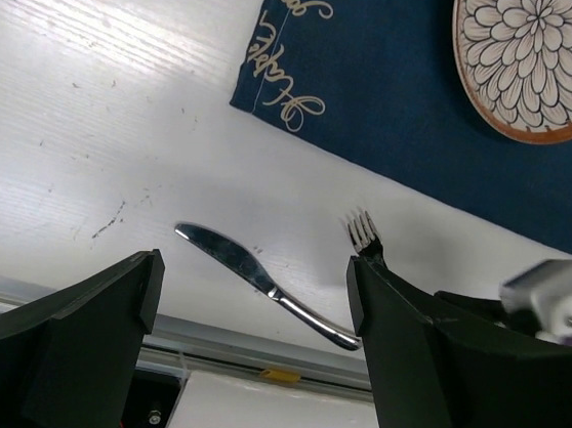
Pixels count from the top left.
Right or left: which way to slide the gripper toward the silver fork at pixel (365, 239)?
Right.
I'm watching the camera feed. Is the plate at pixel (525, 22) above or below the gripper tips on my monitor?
Above.
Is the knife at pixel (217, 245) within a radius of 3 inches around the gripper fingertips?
Nope.
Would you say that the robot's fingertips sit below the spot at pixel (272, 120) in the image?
Yep.
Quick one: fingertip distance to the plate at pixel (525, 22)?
33.8 centimeters.
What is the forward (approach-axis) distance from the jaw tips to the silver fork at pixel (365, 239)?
14.0 centimeters.
